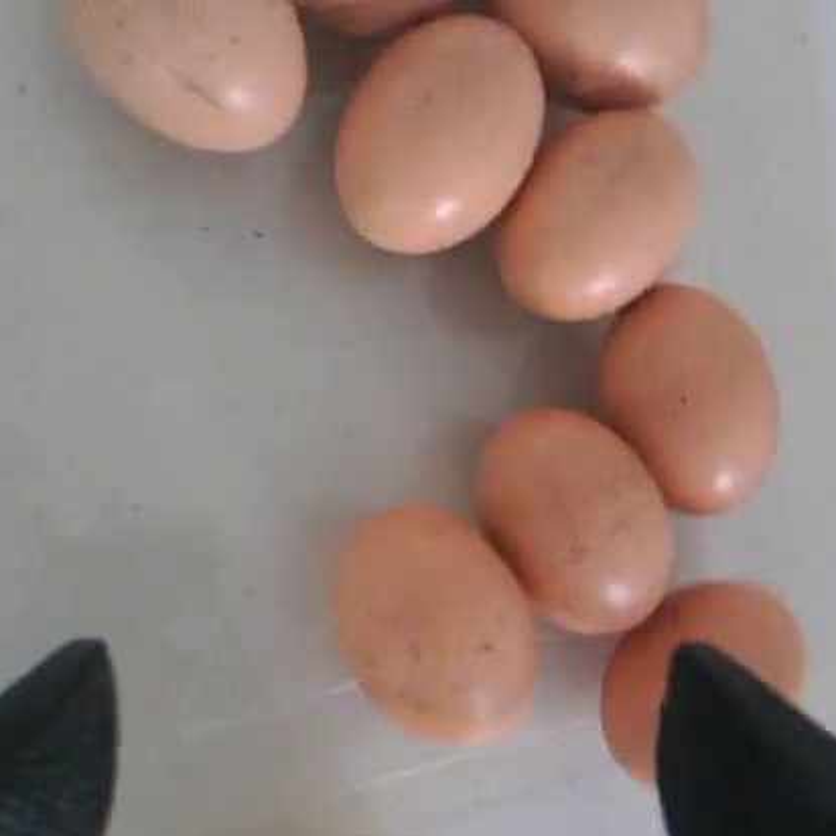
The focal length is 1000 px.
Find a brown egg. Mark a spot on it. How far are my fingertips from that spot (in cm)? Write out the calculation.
Where the fingertips would meet: pixel (396, 711), depth ~ 12.0 cm
Brown egg: pixel (437, 638), depth ~ 20.9 cm
Ahead = object depth - fingertip depth = 20.9 - 12.0 = 8.9 cm
Right of the fingertips ~ 0.8 cm
Down from the fingertips ~ 0.8 cm
Distance = sqrt(ahead**2 + right**2 + down**2) = sqrt(8.9**2 + 0.8**2 + 0.8**2) = 9.0 cm
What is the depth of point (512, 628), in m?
0.214
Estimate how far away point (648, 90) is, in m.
0.230
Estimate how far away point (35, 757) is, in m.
0.094
